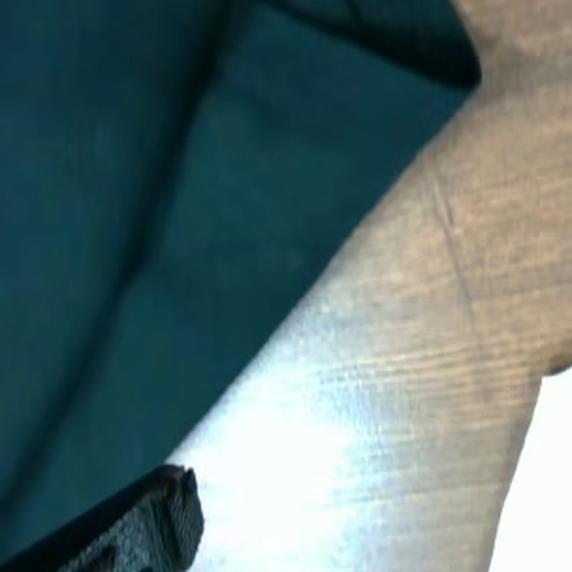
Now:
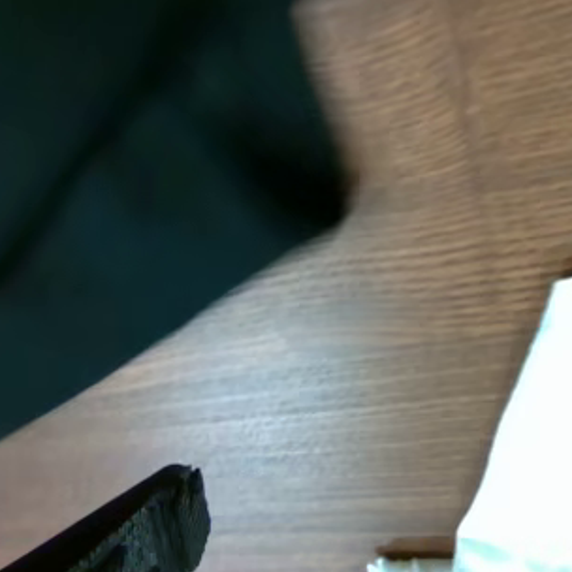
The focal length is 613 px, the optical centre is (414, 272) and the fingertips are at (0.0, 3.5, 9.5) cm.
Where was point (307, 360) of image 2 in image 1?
[319, 458]
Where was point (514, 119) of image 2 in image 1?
[494, 237]
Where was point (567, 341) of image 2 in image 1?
[558, 432]
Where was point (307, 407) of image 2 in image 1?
[321, 503]
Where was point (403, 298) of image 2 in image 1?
[405, 398]
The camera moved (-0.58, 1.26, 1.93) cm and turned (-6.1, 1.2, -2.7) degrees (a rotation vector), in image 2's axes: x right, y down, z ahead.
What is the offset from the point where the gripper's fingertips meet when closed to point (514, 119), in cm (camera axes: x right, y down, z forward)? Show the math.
Same point in image 1: (494, 237)
Lens distortion: small
Corrected for the turn = (494, 237) rotated by (6.1, -1.2, 2.7) degrees = (485, 175)
Disparity in y = 175 - 119 = 56 px
Pixels from centre = 175 - 272 = -97 px
Depth = (focal length * move down - pixels from centre * move ahead) / disparity = (613 * 1.26 - (-97) * 1.93) / 56 = (772.38 - (-187.21)) / 56 = 959.59 / 56 = 17.1 cm
Right of the camera = (x - centre x) * depth / focal length = (514 - 414) * 17.1 / 613 = 2.8 cm
Down from the camera = (y - centre y) * depth / focal length = (119 - 272) * 17.1 / 613 = -4.3 cm
From the fingertips = (right, down, depth) - fingertips = (2.8, -4.3, 17.1) - (0.0, 3.5, 9.5) = (2.8, -7.8, 7.6) cm
Between the fingers? no
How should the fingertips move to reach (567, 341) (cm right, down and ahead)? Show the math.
Same point in image 1: (558, 432)
Lens distortion: small
Corrected for the turn = (558, 432) rotated by (6.1, -1.2, 2.7) degrees = (536, 369)
Disparity in x = 536 - 567 = -31 px
Pixels from centre = 536 - 414 = 122 px
Depth = (focal length * move right - pixels from centre * move ahead) / disparity = (613 * (-0.58) - 122 * 1.93) / (-31) = (-355.54 - 235.46) / (-31) = -591 / (-31) = 19.1 cm
Right of the camera = (x - centre x) * depth / focal length = (567 - 414) * 19.1 / 613 = 4.8 cm
Down from the camera = (y - centre y) * depth / focal length = (341 - 272) * 19.1 / 613 = 2.1 cm
From the fingertips = (right, down, depth) - fingertips = (4.8, 2.1, 19.1) - (0.0, 3.5, 9.5) = (4.8, -1.4, 9.6) cm
Between the fingers? no
